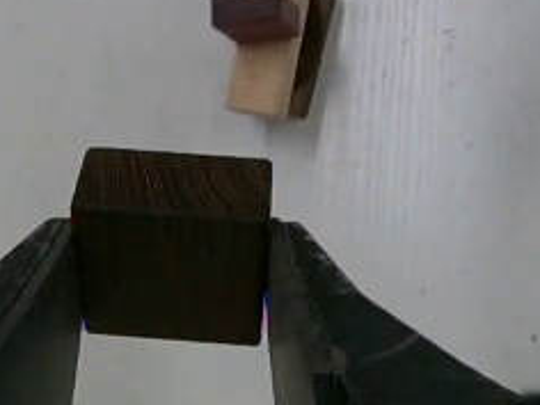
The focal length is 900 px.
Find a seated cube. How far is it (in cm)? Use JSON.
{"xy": [252, 12], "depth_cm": 35.9}
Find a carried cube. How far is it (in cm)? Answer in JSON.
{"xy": [172, 241], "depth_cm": 13.5}
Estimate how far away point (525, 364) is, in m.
0.37
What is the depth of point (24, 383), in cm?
10.3
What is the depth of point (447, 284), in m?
0.39
